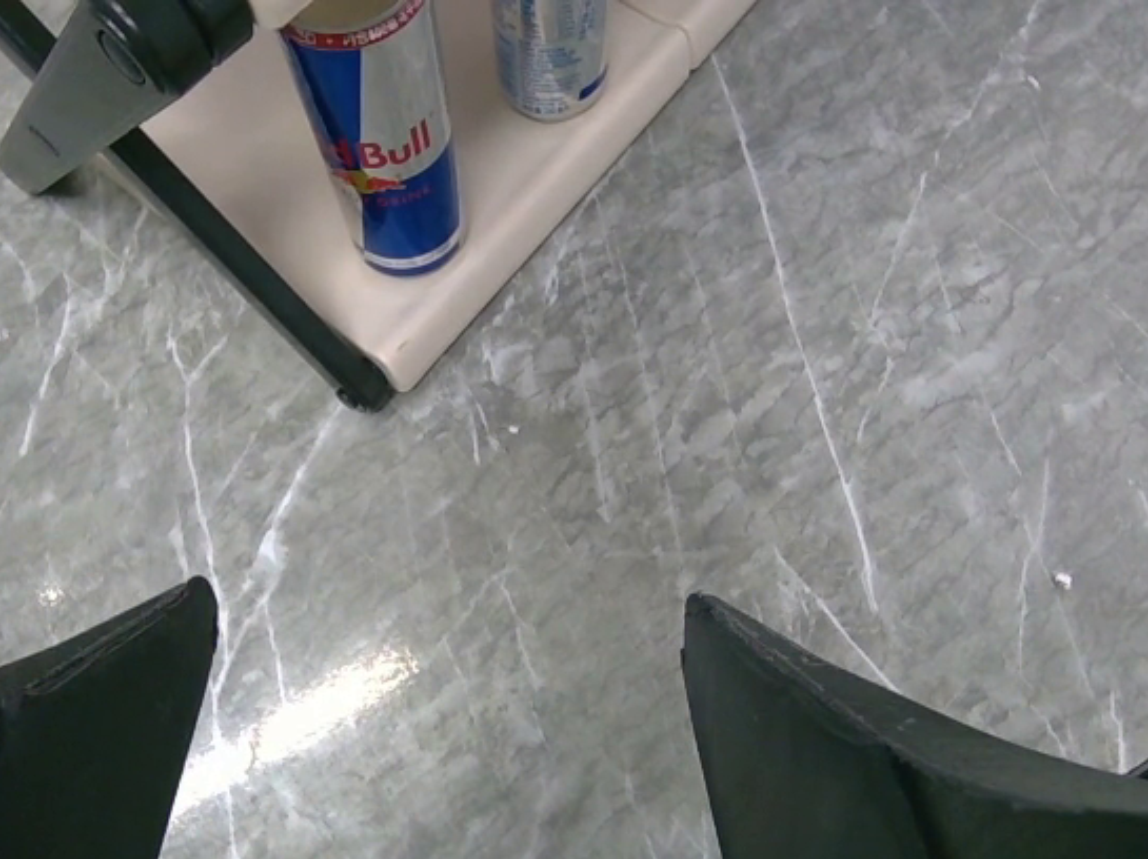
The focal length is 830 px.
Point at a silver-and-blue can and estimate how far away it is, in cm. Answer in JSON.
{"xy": [363, 53], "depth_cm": 25.6}
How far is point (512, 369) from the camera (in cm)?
38.6
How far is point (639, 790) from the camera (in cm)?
33.2
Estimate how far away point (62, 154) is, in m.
0.297
